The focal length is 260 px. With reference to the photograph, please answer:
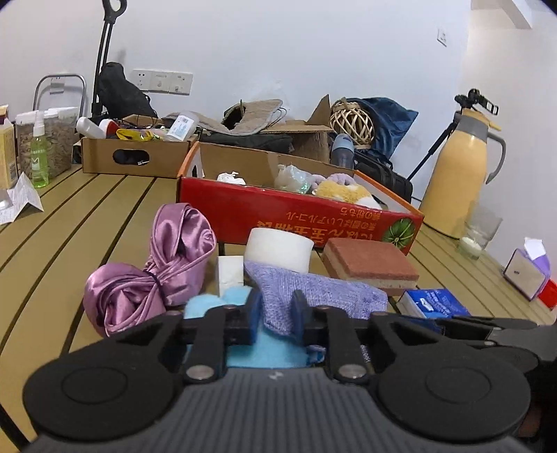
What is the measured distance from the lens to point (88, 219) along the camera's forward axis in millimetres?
258

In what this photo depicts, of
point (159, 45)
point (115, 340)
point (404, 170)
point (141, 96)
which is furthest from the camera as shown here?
point (404, 170)

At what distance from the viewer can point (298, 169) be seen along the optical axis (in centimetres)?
44.5

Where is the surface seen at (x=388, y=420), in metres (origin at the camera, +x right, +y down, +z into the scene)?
(0.023, 0.040, 0.040)

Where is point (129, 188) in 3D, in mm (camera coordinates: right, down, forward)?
(-235, -70, 363)

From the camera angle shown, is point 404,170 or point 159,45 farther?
point 404,170

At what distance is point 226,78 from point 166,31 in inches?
13.02

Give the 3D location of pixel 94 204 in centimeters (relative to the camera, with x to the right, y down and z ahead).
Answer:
(-25.3, -3.9, 29.4)

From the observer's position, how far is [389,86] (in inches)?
39.66

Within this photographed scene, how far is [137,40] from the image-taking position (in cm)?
69.8

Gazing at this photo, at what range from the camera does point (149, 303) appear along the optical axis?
145mm

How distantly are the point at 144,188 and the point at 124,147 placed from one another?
0.098m

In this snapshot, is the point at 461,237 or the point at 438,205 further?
the point at 438,205

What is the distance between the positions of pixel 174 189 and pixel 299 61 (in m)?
0.843

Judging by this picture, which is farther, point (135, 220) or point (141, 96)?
point (141, 96)

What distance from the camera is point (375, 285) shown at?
0.814 ft

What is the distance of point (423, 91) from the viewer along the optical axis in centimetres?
104.5

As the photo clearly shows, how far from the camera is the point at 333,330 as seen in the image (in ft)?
0.273

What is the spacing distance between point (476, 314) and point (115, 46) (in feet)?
4.308

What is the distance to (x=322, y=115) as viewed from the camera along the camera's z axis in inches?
29.69

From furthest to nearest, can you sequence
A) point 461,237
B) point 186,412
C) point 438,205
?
point 438,205, point 461,237, point 186,412

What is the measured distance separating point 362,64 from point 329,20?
0.254 metres

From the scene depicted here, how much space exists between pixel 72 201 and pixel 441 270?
1.861 feet
